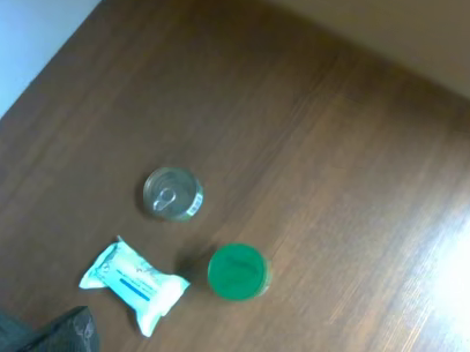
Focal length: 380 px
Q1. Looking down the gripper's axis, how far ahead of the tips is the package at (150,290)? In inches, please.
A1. 12.1 in.

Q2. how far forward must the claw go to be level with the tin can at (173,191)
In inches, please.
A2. 15.5 in.

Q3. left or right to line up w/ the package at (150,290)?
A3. Left.

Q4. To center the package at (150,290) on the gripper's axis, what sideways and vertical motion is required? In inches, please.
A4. 7.0 in to the left, then 9.6 in down.

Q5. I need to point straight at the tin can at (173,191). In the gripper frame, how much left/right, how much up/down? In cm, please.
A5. 15.9 cm to the left, then 14.4 cm down.

